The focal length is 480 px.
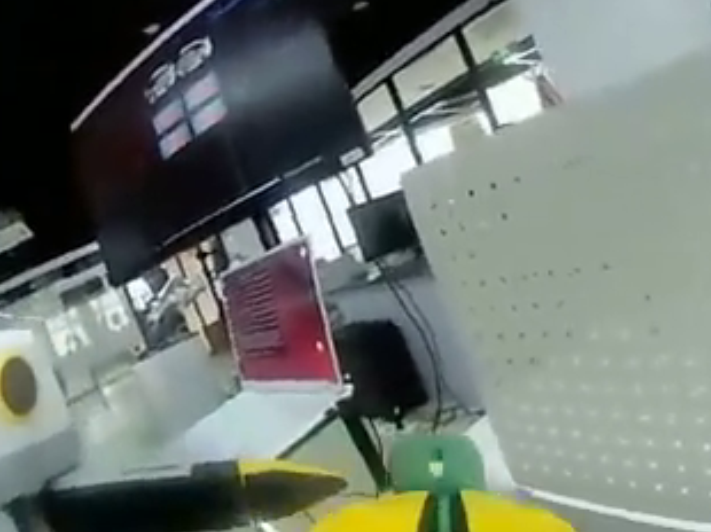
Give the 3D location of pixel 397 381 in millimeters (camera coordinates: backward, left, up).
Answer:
(-2699, -232, -657)

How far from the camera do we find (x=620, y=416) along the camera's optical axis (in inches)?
13.27

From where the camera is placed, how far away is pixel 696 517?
0.296 meters

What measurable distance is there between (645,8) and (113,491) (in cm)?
287.8

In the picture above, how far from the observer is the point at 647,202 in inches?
10.36

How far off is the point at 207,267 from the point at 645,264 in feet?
14.872

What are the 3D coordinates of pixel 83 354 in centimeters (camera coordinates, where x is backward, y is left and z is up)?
(-491.9, 317.5, -98.9)

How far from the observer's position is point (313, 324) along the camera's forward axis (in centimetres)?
75.8

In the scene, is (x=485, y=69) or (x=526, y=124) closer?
(x=526, y=124)

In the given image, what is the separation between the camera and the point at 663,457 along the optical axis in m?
0.312

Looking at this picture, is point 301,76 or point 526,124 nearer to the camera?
point 526,124

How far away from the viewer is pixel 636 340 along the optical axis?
0.304 m

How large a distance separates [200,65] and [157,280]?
4812mm

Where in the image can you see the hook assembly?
(439,471)

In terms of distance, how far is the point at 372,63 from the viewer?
4568 millimetres

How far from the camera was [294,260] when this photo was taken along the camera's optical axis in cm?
77.4

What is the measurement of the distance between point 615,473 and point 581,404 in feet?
0.259

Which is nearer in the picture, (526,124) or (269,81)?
(526,124)
